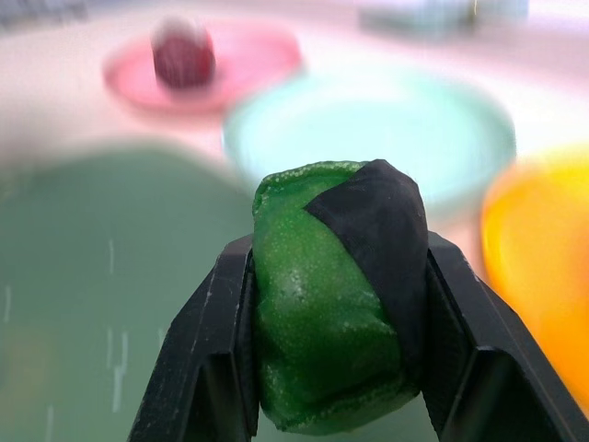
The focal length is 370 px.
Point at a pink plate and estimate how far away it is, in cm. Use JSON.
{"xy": [256, 55], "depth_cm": 39.9}
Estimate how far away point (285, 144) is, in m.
0.274
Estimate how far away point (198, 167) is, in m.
0.258
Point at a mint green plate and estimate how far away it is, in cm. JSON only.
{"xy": [438, 129], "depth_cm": 27.0}
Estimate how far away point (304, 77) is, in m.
0.319
